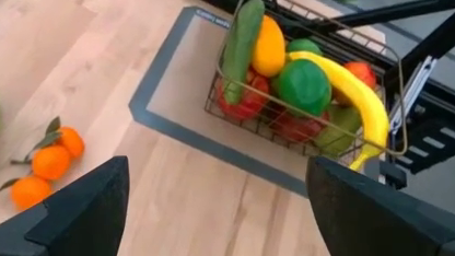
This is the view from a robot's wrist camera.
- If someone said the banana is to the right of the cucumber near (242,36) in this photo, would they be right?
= yes
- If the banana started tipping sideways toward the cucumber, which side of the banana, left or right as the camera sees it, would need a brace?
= left
